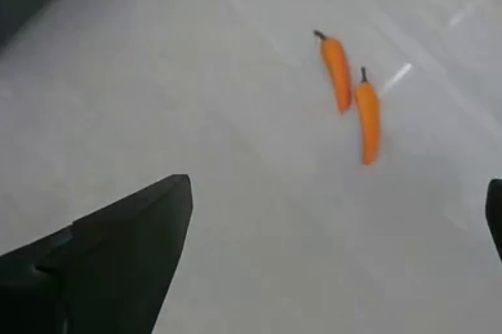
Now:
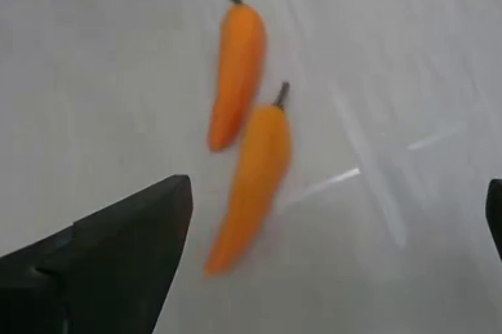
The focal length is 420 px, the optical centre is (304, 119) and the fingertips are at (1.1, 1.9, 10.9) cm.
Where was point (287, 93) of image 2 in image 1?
[365, 73]
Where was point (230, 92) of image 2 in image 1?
[341, 84]
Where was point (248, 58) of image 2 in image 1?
[341, 64]
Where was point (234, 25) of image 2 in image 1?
[328, 51]
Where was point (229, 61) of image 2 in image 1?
[333, 68]
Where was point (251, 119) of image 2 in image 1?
[356, 93]
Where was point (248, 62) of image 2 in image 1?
[341, 66]
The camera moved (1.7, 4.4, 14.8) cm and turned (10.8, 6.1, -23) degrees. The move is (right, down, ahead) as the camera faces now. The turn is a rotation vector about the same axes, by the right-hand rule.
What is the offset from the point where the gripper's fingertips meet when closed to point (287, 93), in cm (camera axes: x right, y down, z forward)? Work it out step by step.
Same point in image 1: (365, 73)
Lens distortion: small
Without the rotation = (365, 73) rotated by (-10.8, -6.1, 23) degrees = (318, 169)
Disparity in y = 169 - 93 = 76 px
Pixels from centre = 169 - 119 = 50 px
Depth = (focal length * move down - pixels from centre * move ahead) / disparity = (420 * 4.4 - 50 * 14.8) / 76 = (1848 - 740) / 76 = 1108 / 76 = 14.6 cm
Right of the camera = (x - centre x) * depth / focal length = (287 - 304) * 14.6 / 420 = -0.6 cm
Down from the camera = (y - centre y) * depth / focal length = (93 - 119) * 14.6 / 420 = -0.9 cm
Offset = (right, down, depth) - fingertips = (-0.6, -0.9, 14.6) - (1.1, 1.9, 10.9) = (-1.7, -2.8, 3.7) cm
Between the fingers? no
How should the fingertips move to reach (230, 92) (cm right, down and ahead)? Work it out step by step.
Same point in image 1: (341, 84)
Lens distortion: small
Without the rotation = (341, 84) rotated by (-10.8, -6.1, 23) degrees = (292, 170)
Disparity in y = 170 - 92 = 78 px
Pixels from centre = 170 - 119 = 51 px
Depth = (focal length * move down - pixels from centre * move ahead) / disparity = (420 * 4.4 - 51 * 14.8) / 78 = (1848 - 754.8) / 78 = 1093.2 / 78 = 14.0 cm
Right of the camera = (x - centre x) * depth / focal length = (230 - 304) * 14.0 / 420 = -2.5 cm
Down from the camera = (y - centre y) * depth / focal length = (92 - 119) * 14.0 / 420 = -0.9 cm
Offset = (right, down, depth) - fingertips = (-2.5, -0.9, 14.0) - (1.1, 1.9, 10.9) = (-3.6, -2.8, 3.1) cm
Between the fingers? no
